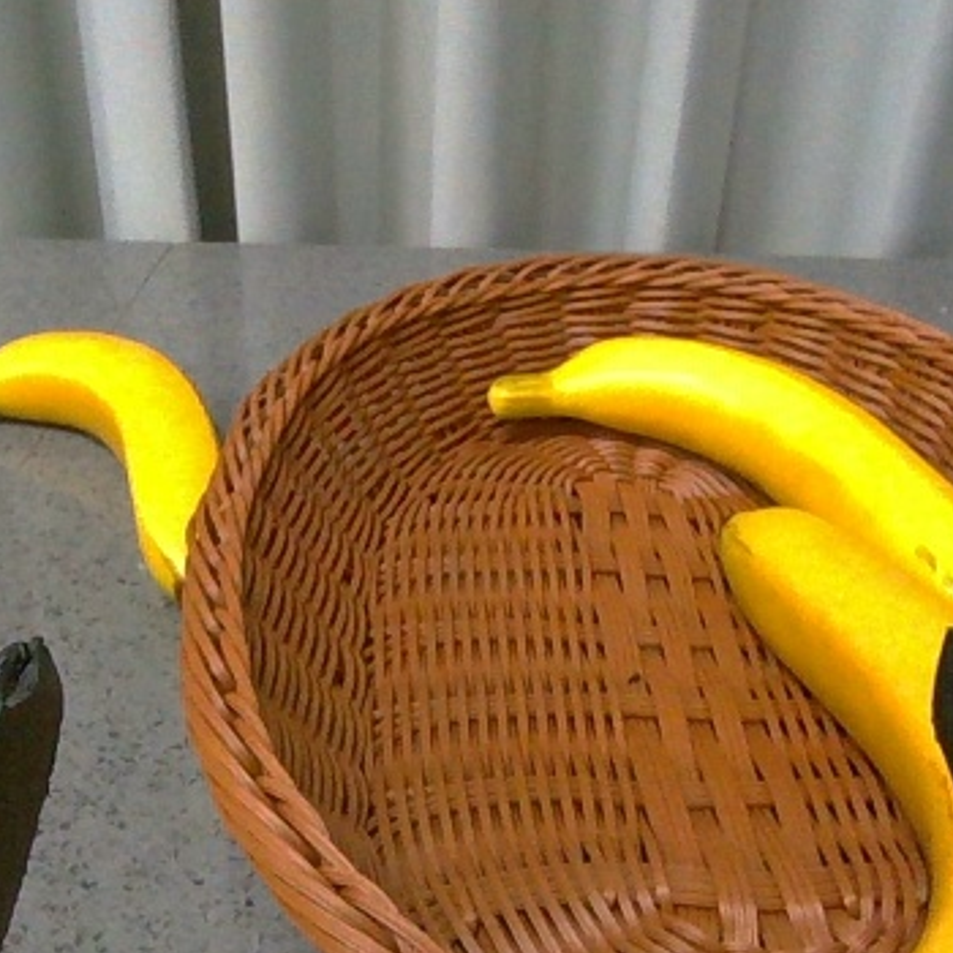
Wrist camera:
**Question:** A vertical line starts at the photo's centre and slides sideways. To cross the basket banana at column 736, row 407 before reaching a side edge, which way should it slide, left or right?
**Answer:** right

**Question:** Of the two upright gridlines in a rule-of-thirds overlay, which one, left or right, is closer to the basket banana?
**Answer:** right

